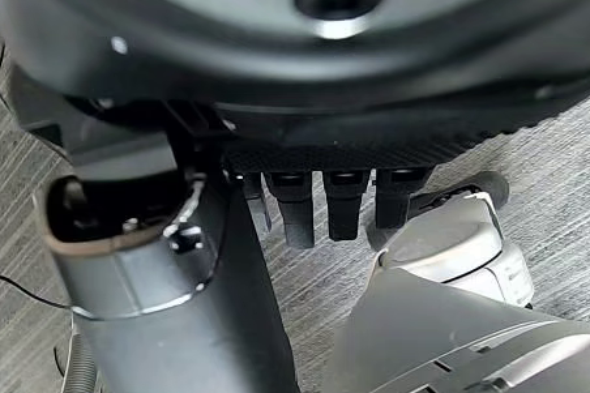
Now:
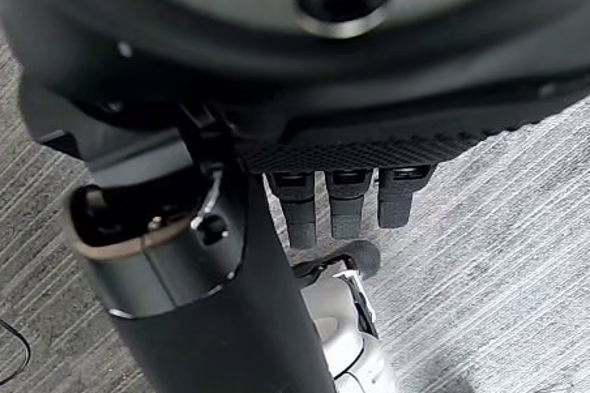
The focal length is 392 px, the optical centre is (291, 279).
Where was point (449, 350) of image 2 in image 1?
[572, 294]
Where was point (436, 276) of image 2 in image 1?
[570, 213]
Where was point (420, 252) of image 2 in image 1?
[556, 187]
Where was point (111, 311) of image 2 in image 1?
on the gripper
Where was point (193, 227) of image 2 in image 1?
moved
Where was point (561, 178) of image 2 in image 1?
out of view
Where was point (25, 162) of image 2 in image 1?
hidden
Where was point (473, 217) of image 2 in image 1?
out of view
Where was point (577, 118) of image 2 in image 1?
out of view
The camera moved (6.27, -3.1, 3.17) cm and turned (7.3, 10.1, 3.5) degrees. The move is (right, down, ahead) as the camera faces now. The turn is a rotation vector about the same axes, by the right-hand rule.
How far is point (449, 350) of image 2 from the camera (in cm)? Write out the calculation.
Match in image 1: (572, 294)
Lens distortion: small
Without the rotation = (572, 294) rotated by (-7.3, -10.1, -3.5) degrees = (482, 327)
Disparity in x = 482 - 449 = 33 px
Pixels from centre = 482 - 291 = 191 px
Depth = (focal length · move right - pixels from centre · move ahead) / disparity = (392 · 6.27 - 191 · 3.17) / 33 = (2457.84 - 605.47) / 33 = 1852.37 / 33 = 56.1 cm
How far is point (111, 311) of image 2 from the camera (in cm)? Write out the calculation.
Match in image 1: it moves with the camera, so can't triangulate
Estimated depth ≈ 7.2 cm
